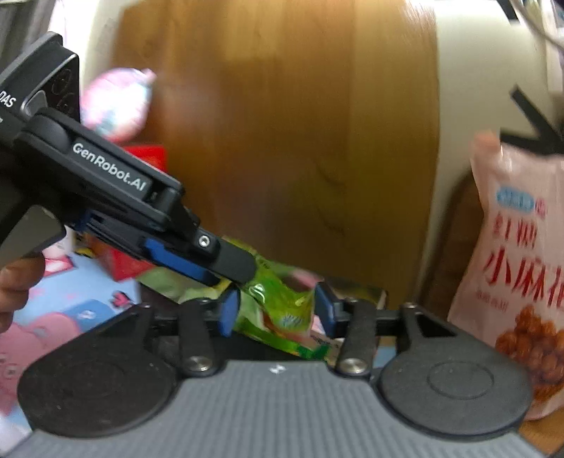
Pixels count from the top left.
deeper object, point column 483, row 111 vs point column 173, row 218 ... Point column 483, row 111
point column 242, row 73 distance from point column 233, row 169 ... 12.5 centimeters
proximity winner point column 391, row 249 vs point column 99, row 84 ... Point column 391, row 249
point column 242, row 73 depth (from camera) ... 28.3 centimeters
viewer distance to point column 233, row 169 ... 32.8 centimeters
